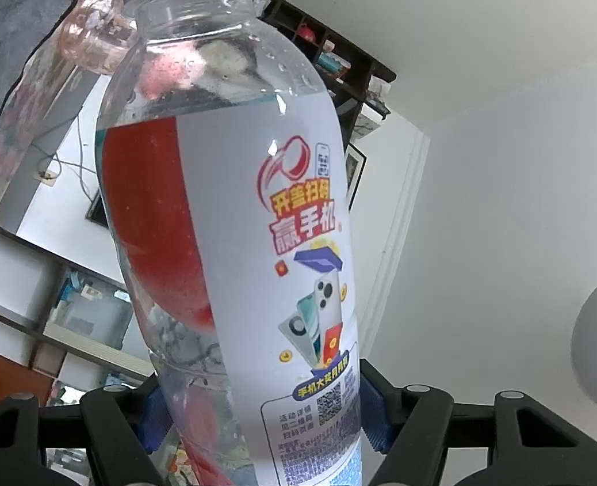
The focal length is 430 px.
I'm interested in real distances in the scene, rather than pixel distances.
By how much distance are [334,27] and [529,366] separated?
2126 millimetres

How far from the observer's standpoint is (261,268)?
0.085 meters

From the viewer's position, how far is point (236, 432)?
3.68 inches

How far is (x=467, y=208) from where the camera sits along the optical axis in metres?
2.369

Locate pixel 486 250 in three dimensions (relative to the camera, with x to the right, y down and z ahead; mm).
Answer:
(996, 32, 2122)

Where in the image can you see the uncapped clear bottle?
(228, 203)

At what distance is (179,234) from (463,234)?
245.2cm

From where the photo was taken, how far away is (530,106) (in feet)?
6.773

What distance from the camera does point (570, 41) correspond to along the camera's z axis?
1655 millimetres

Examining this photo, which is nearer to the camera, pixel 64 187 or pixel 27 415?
pixel 27 415

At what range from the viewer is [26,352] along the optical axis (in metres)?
1.931

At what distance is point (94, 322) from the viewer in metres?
1.911

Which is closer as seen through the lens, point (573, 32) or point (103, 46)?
point (103, 46)

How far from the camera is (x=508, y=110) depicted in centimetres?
224.2

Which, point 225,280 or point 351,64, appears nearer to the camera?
point 225,280

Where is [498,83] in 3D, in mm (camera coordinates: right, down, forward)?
(1183, -937, 2216)

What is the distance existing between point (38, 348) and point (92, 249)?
2.063 ft

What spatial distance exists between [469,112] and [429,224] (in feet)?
2.616
